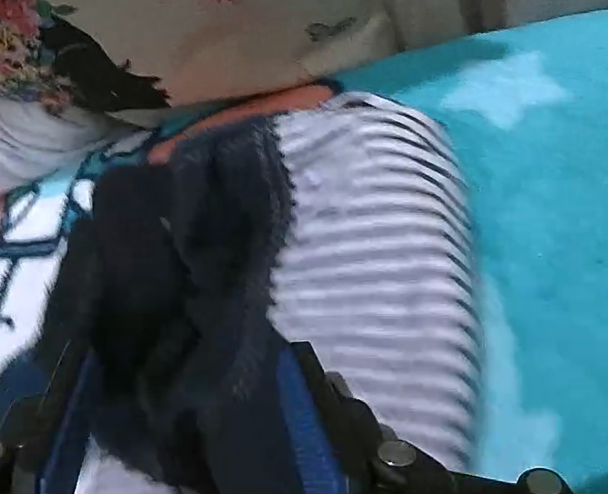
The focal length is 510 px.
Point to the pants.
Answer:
(196, 278)

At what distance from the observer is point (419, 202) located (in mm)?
186

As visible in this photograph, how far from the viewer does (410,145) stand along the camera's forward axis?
20.2cm

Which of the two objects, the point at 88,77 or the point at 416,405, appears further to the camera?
the point at 88,77

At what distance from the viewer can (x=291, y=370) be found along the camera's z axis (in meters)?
0.110

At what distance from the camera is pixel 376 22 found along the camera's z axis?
30.2 cm

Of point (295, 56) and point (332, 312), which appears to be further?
point (295, 56)

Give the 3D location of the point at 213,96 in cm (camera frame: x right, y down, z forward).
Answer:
(-5.6, -9.7, 31.5)

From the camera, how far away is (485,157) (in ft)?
0.754

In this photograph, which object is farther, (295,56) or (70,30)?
(295,56)

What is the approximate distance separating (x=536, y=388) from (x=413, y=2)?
0.235 meters

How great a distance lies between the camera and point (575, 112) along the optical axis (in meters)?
0.221

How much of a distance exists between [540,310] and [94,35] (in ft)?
0.852

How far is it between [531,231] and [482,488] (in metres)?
0.139

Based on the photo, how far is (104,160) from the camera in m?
0.383

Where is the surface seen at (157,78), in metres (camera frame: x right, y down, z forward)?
(-0.087, -0.103, 0.290)

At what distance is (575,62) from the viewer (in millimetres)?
240

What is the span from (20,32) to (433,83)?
24.2 centimetres
